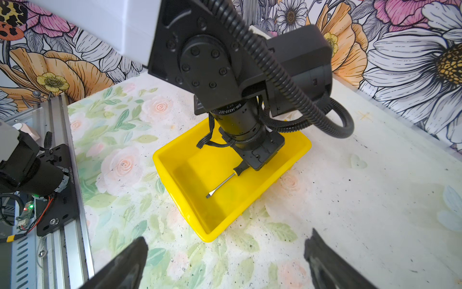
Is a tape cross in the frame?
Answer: no
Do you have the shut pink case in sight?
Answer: no
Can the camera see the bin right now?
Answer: yes
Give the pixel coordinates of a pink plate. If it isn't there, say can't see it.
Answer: can't see it
